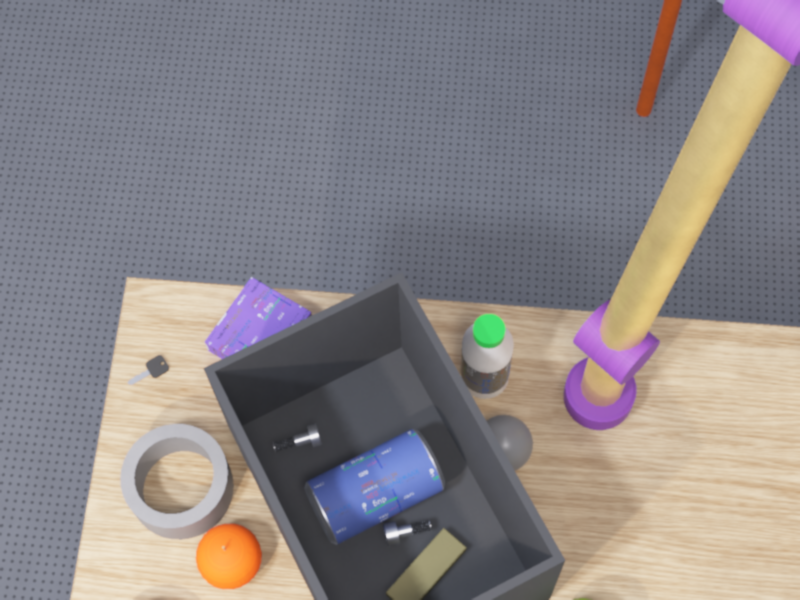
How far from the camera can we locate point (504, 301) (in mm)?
2478

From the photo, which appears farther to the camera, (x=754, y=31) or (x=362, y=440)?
(x=362, y=440)

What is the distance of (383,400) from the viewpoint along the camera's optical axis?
1.445m

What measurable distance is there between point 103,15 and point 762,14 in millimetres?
2022

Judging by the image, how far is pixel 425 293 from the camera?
248.7 cm

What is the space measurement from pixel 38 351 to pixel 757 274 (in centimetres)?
124.5

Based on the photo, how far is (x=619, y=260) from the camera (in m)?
2.504

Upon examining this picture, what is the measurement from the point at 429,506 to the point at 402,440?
3.17 inches

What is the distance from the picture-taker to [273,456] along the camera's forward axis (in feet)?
4.674

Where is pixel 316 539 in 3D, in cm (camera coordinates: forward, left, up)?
(139.2, 8.1, -23.2)

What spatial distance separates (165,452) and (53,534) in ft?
3.284

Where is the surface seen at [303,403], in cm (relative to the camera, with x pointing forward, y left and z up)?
(144.5, 9.7, -10.4)

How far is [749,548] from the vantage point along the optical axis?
1.383 metres

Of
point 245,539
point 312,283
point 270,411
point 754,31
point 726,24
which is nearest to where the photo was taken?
point 754,31

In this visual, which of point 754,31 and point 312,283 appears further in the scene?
point 312,283

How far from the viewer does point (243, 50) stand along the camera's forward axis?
2684 mm

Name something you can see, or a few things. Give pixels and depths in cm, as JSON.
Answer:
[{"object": "block", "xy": [427, 568], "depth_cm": 136.3}, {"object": "can", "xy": [375, 486], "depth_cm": 134.4}]

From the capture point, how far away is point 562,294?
8.141ft
